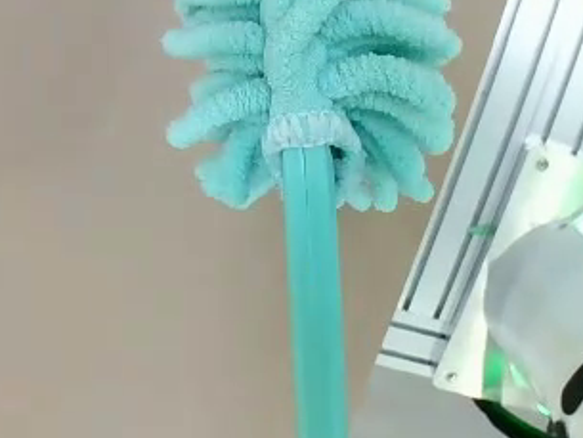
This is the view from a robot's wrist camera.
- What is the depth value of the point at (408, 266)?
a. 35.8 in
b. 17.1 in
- b.
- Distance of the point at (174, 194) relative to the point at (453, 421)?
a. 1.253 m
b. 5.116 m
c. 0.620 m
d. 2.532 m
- a.
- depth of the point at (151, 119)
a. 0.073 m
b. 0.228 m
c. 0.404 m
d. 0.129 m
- c.
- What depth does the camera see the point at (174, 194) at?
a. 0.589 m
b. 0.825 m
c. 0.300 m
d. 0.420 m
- d.
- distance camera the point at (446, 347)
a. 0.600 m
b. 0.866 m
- a.
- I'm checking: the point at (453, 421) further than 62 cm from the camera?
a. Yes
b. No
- a.
